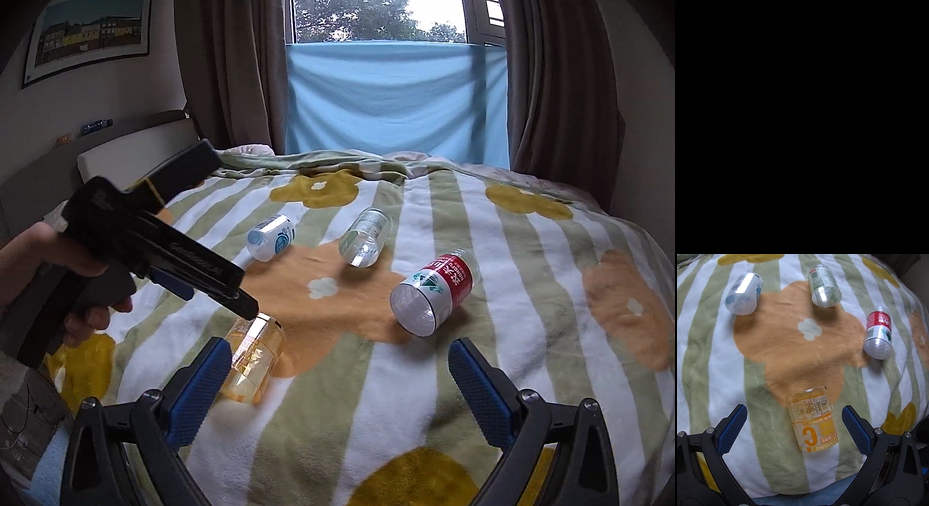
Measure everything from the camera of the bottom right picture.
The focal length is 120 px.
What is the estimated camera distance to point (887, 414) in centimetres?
21.5

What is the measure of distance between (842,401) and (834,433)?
0.073 meters

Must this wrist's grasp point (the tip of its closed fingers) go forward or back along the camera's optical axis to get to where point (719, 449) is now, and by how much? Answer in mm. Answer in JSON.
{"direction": "back", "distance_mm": 80}

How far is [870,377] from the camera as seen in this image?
0.214m

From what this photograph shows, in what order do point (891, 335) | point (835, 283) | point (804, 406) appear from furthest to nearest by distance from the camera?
1. point (891, 335)
2. point (835, 283)
3. point (804, 406)

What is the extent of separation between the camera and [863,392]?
0.205 m

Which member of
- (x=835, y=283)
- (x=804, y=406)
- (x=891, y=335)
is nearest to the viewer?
(x=804, y=406)

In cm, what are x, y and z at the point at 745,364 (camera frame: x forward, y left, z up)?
(17.1, 9.0, 2.5)

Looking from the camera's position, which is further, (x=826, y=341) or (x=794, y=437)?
(x=826, y=341)

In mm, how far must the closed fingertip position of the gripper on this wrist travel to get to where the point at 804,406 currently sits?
14

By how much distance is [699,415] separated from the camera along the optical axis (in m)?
0.135

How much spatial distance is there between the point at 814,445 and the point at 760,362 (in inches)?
5.63

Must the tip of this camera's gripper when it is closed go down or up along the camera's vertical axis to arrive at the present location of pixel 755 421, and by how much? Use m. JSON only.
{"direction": "down", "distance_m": 0.038}

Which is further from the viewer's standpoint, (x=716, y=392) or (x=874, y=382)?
(x=874, y=382)

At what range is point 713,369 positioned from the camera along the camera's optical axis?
0.157 metres

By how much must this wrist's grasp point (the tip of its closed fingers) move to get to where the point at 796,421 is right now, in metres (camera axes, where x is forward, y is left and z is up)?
(0.010, -0.001, -0.025)

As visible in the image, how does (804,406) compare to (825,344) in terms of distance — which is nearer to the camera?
(804,406)

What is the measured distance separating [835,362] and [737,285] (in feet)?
0.736

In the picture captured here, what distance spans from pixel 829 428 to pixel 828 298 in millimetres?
229

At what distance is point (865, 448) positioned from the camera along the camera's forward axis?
0.063 meters

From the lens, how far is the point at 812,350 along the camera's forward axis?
0.198 meters

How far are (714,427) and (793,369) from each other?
0.530 ft

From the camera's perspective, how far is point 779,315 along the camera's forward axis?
0.650ft

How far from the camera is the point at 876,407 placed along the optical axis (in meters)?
0.202

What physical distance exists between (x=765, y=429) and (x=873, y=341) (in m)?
0.237

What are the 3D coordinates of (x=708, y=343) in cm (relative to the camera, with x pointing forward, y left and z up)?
(16.2, 17.5, 6.6)

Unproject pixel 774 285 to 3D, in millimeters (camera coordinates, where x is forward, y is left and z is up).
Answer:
(206, 63, 220)
